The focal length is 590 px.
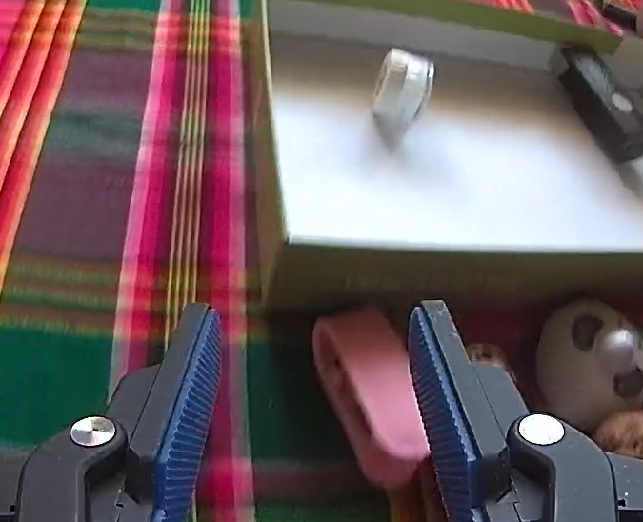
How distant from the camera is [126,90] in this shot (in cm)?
21.9

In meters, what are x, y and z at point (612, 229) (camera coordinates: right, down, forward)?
(0.128, -0.010, 0.235)

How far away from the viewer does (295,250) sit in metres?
0.15

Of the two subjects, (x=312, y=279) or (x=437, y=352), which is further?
(x=312, y=279)

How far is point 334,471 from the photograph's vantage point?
0.514 feet

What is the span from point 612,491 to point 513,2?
0.35 metres

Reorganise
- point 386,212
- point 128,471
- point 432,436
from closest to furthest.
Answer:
point 128,471, point 432,436, point 386,212

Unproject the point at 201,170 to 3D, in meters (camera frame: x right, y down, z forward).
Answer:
(-0.043, -0.031, 0.204)

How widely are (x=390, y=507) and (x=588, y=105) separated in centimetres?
21.5

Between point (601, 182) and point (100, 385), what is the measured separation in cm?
22.7

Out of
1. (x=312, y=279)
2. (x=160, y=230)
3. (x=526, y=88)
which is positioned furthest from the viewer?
(x=526, y=88)

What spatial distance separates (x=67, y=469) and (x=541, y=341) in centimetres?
15.6

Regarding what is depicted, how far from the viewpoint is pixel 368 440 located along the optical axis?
0.15 m

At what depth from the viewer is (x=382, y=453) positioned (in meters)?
0.14

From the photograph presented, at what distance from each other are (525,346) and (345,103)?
0.403ft

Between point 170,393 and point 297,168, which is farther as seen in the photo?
point 297,168

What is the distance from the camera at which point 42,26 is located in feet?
0.75

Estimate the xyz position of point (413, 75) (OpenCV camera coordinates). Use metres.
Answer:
(0.037, -0.072, 0.220)

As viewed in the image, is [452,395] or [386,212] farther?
[386,212]

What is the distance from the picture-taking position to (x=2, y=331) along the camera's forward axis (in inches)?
6.06

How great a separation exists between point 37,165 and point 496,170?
0.596 feet

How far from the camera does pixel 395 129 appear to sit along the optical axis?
0.780 ft

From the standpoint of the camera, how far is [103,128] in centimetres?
20.5
